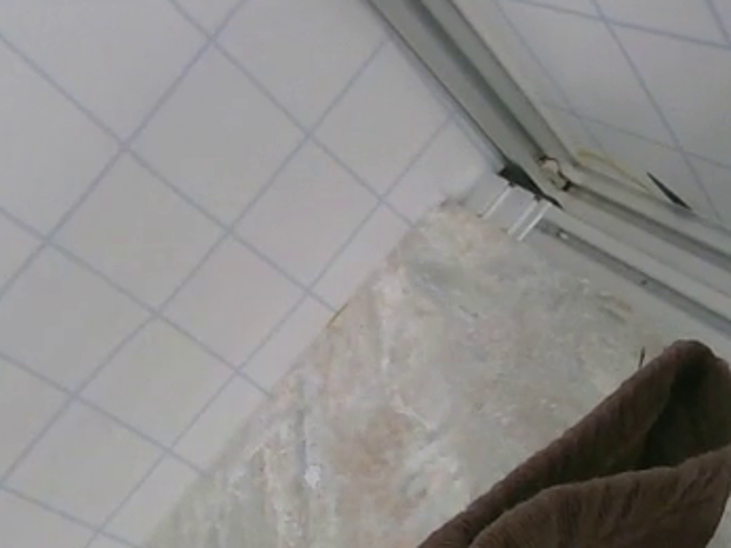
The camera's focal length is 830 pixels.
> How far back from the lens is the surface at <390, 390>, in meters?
About 0.496 m.
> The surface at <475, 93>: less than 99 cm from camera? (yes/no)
Yes.
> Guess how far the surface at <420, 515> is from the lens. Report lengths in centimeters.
About 42.9 cm.
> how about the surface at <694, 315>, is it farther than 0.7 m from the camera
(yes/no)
No.
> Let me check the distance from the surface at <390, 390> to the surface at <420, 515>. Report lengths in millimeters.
About 89 mm.
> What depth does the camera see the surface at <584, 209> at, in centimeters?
About 54.0 cm.
